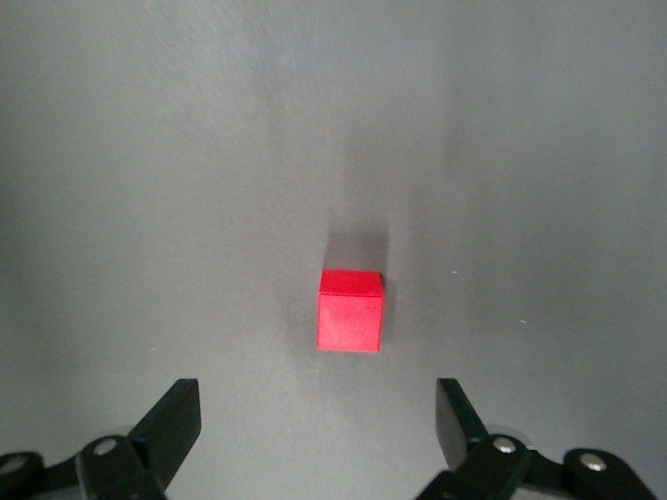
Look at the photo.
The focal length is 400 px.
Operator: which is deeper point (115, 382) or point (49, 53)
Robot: point (115, 382)
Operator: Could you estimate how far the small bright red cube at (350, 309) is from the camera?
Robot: 8.5 inches
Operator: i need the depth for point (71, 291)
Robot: 9.9 inches
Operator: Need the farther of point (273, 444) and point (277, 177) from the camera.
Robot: point (273, 444)
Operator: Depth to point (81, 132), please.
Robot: 8.8 inches
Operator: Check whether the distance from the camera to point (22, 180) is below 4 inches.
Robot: no
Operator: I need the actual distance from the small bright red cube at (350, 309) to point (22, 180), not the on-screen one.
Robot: 8.0 inches
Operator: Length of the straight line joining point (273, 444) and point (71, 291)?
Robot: 6.7 inches
